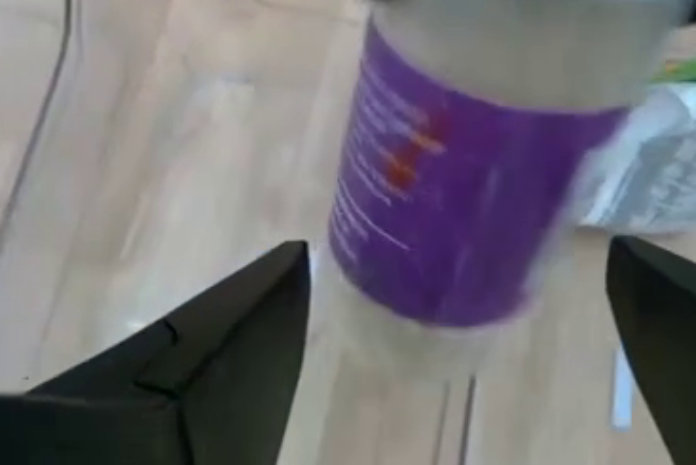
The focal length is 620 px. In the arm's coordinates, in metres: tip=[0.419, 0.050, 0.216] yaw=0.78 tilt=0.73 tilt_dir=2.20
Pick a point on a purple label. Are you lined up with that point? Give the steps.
Purple label: at (457, 171)
Where the gripper would land if lowered straight down: (454, 257)
Offset right in the picture ≈ -0.005 m
Offset up in the picture ≈ 0.008 m
Picture right, in the arm's axes = (cos(yaw), sin(yaw)) = (cos(0.78), sin(0.78)) = (0.711, 0.703)
Picture up, in the arm's axes = (-sin(yaw), cos(yaw)) = (-0.703, 0.711)
Move = offset right × picture right + offset up × picture up = -0.005 × (0.711, 0.703) + 0.008 × (-0.703, 0.711) = (-0.009, 0.002) m
Goal = tip + move = (0.419, 0.050) + (-0.009, 0.002) = (0.410, 0.052) m
Length of the move = √((-0.009)² + 0.002²) = 0.009 m
Lined up (within 0.02 m)? 0.009 < 0.02, so yes
